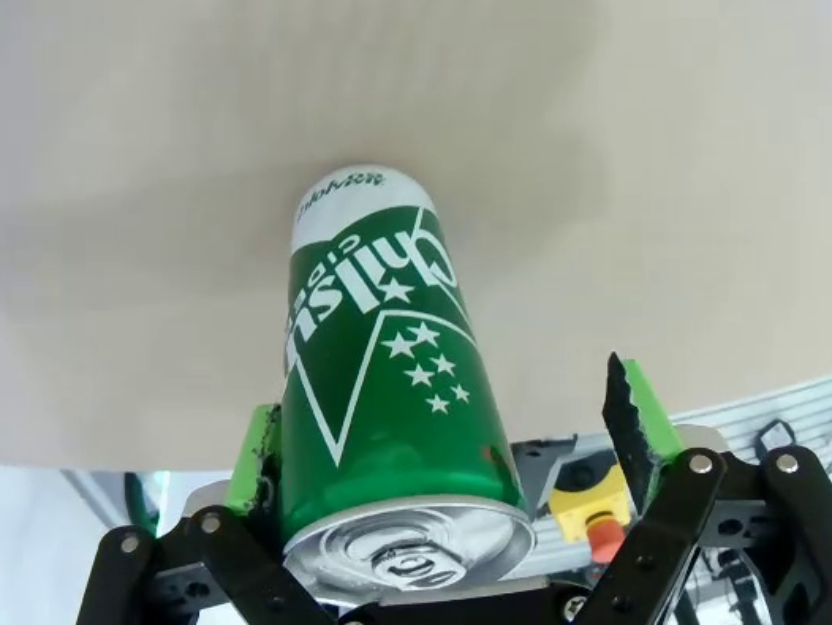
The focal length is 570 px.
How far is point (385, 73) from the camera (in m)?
0.18
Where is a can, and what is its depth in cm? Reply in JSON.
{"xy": [399, 497], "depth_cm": 9.7}
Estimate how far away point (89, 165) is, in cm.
18.6
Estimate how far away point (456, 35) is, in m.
0.18
